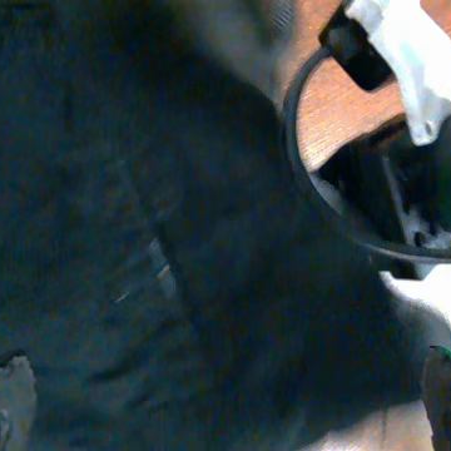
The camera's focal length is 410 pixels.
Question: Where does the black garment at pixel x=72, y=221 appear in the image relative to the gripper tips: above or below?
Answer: In the image, the black garment at pixel x=72, y=221 is above the gripper tips.

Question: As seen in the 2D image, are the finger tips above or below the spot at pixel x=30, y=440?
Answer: In the 2D image, the finger tips are above the spot at pixel x=30, y=440.

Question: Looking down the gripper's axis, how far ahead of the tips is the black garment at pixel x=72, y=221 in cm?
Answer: It's 14.0 cm.

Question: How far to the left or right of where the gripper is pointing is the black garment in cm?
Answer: Best guess: 9.1 cm left.

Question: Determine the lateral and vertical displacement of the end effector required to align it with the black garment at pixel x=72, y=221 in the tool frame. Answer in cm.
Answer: Shift 9.1 cm left and 2.8 cm down.

